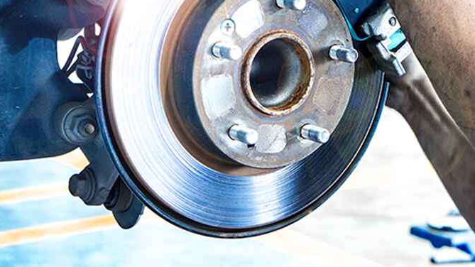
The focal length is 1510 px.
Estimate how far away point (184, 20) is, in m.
1.284
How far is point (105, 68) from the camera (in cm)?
123.8
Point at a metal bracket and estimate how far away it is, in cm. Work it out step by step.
Position in the image: (99, 170)
Opposite edges: (69, 106), (126, 228)
Span in the image = sqrt((126 - 69)^2 + (228 - 106)^2) = 135 px
True span: about 13.2 cm
Distance = focal length * true span / span in the image = 1510 * 13.2 / 135 = 147.6 cm
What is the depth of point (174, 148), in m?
1.283
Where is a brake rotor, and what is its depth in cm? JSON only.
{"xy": [232, 74], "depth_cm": 127.0}
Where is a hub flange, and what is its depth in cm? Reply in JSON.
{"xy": [260, 74], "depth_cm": 134.6}
